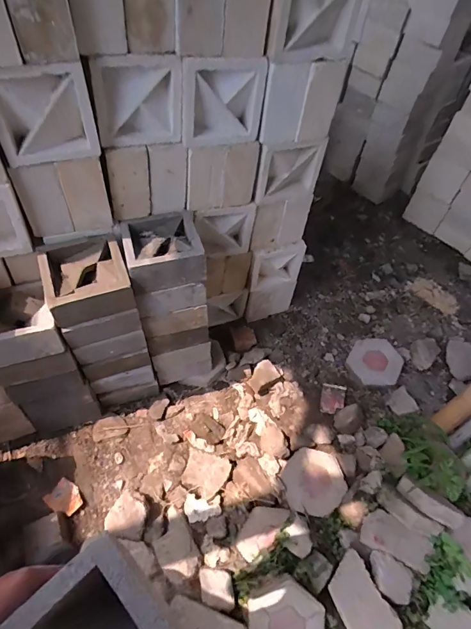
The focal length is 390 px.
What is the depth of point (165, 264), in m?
1.032
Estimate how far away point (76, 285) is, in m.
0.964
